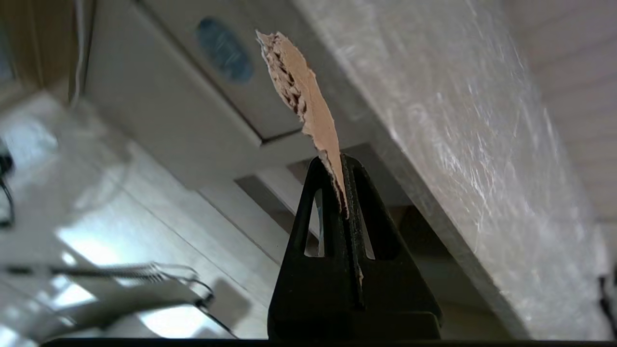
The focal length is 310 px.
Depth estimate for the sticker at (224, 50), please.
Around 394 mm.

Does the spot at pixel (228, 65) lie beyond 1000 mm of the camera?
Nope.

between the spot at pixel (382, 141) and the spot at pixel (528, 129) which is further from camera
The spot at pixel (528, 129).

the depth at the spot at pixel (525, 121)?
Around 632 mm.

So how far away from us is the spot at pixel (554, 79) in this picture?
Around 670 mm.

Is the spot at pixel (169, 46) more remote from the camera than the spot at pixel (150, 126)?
Nope.

